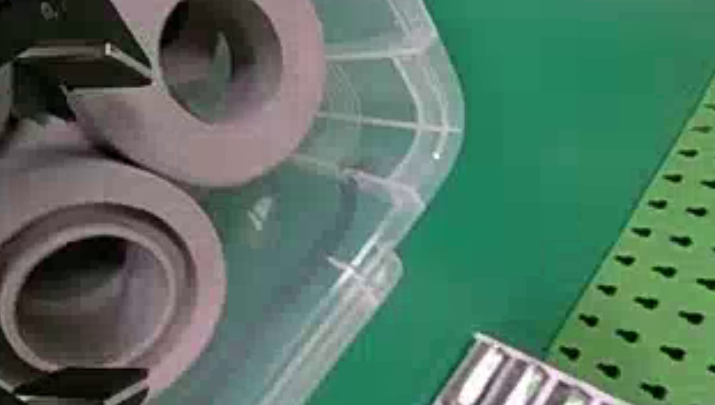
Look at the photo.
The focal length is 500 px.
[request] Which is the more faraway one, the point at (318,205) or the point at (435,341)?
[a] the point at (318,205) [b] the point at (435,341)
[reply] [b] the point at (435,341)
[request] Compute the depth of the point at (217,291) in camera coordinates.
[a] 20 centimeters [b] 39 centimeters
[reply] [a] 20 centimeters
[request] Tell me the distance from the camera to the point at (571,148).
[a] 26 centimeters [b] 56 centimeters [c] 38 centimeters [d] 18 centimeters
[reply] [b] 56 centimeters
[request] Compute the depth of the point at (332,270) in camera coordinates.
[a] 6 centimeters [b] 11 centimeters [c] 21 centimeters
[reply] [c] 21 centimeters
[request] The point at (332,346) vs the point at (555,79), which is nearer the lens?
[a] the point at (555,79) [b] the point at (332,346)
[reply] [b] the point at (332,346)
